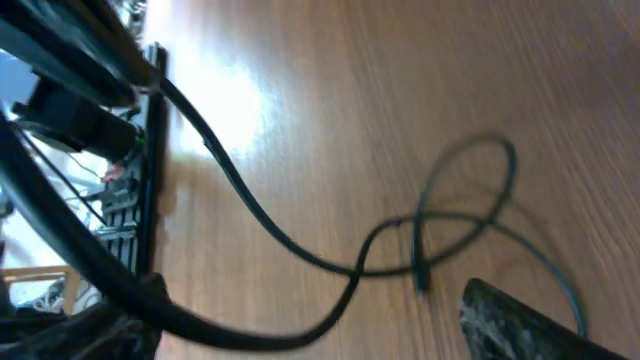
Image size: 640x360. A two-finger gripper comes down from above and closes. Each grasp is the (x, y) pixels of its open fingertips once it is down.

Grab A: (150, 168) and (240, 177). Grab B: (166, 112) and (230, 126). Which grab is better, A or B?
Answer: B

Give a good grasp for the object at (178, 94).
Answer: [[104, 126], [222, 123]]

